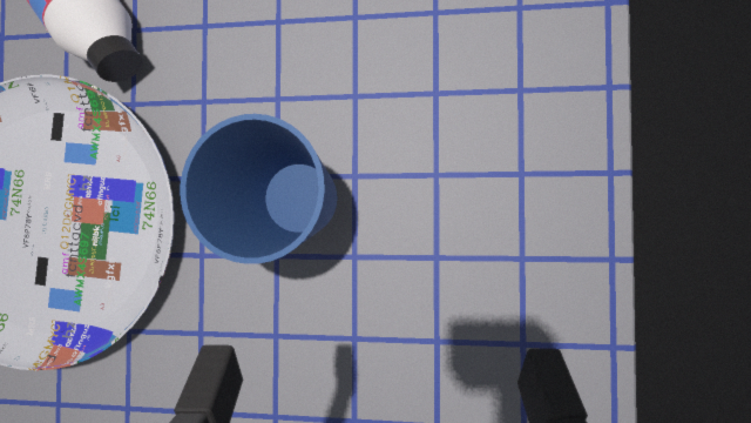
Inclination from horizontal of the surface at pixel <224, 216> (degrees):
82
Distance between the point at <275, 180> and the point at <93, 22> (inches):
6
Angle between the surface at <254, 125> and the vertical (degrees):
9
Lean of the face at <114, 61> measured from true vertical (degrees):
0
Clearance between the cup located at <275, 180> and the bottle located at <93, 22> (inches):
5
